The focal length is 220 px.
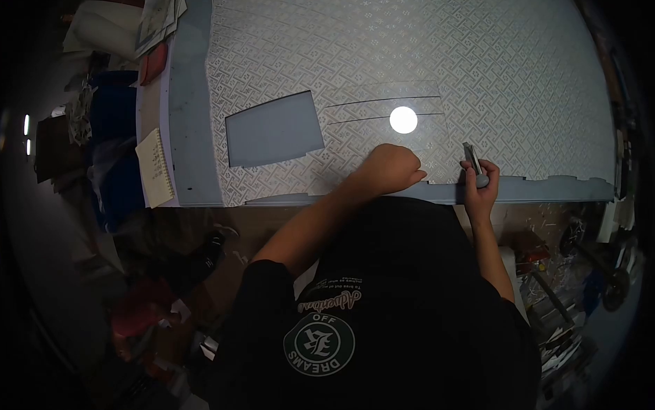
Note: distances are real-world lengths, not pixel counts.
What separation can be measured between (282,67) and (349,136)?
24.0cm

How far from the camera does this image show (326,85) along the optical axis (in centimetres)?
42.8

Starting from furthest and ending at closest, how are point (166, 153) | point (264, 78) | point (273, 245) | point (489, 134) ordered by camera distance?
point (166, 153)
point (264, 78)
point (489, 134)
point (273, 245)

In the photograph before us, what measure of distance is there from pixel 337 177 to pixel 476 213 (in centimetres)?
32.3

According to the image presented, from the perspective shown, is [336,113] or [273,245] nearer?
[273,245]

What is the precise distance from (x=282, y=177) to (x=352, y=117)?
0.221m

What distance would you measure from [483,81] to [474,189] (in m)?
0.263

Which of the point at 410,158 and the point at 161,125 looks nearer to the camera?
the point at 410,158

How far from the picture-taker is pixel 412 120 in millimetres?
1552

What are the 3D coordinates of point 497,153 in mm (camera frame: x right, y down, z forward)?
(401, -118, 376)

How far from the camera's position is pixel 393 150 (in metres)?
0.348

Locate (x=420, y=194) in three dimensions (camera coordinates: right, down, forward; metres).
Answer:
(0.209, -0.024, 0.452)

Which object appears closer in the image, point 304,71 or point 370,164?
point 370,164

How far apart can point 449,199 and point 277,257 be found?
1.302ft

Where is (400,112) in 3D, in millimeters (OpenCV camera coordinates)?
(590, -745, 1547)

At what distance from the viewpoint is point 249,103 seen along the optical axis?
1.561ft

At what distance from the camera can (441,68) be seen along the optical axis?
0.360 meters

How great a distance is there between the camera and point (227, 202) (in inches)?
22.44

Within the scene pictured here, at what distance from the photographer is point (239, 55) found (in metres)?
0.436

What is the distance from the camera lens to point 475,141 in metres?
0.387

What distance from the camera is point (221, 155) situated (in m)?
0.535

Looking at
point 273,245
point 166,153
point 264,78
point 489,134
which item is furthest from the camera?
point 166,153

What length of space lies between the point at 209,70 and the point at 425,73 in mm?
573
